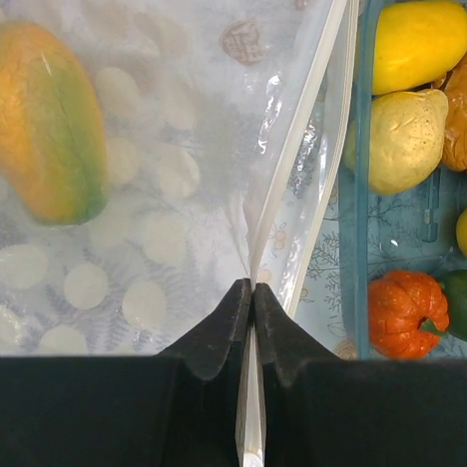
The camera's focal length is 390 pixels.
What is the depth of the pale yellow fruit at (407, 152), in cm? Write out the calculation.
Actual span ≈ 7.1 cm
Edges: (406, 188), (409, 92)
Span in pixels = √((409 − 406)² + (188 − 92)²) = 96 px
Depth = focal length × actual span / span in pixels = 390 × 7.1 / 96 = 28.8 cm
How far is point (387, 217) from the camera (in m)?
0.367
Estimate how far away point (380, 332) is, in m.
0.331
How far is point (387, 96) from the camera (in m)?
0.292
